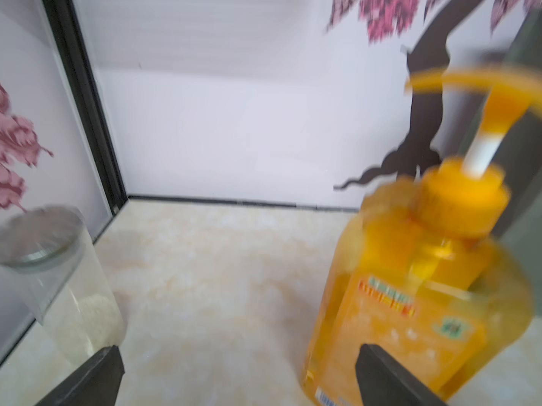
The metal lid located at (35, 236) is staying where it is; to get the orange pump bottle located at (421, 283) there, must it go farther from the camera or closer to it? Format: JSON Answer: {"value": "farther"}
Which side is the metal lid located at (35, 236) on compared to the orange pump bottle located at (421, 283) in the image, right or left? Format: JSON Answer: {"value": "left"}
